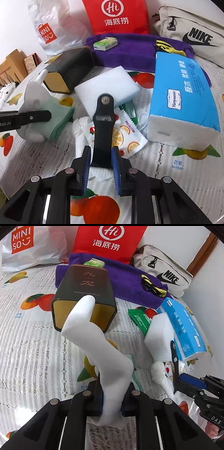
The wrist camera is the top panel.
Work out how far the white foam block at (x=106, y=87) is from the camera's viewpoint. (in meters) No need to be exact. 0.16 meters.
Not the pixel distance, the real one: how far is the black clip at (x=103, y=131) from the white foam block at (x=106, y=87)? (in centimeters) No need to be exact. 6 centimeters.
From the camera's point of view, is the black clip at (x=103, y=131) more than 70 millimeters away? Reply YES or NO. YES.
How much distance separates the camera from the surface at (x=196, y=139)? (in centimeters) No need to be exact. 10 centimeters.
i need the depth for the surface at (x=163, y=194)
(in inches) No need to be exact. 2 inches.
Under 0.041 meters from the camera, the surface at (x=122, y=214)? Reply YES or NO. NO.
